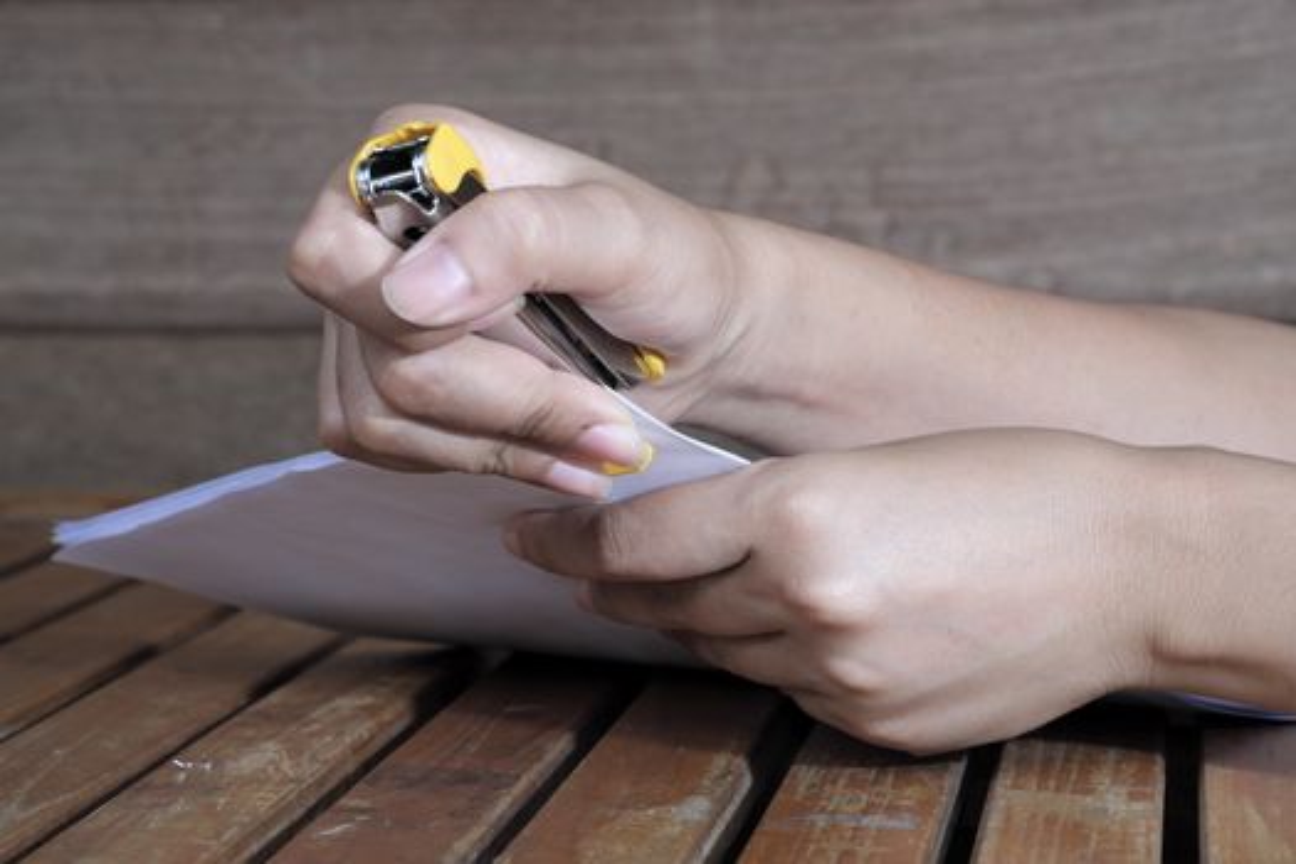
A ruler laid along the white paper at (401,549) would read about 11.9 in.
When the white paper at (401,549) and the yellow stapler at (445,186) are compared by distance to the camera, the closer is the yellow stapler.
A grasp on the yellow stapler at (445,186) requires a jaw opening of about 0.9 in.
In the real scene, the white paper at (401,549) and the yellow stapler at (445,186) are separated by 5.6 in, point to point.
